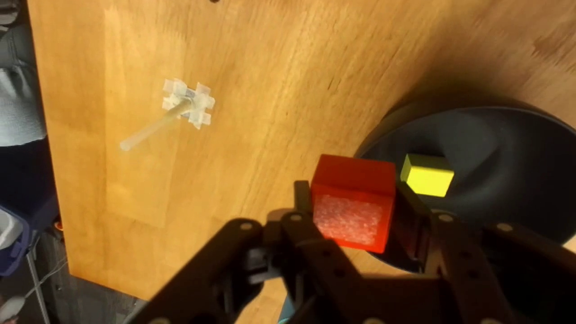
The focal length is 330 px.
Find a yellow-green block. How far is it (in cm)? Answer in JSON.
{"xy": [426, 173], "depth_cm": 27.2}
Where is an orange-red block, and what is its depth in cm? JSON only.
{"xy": [353, 187], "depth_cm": 14.4}
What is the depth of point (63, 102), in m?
0.335
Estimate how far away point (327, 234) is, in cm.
15.6
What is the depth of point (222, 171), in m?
0.355
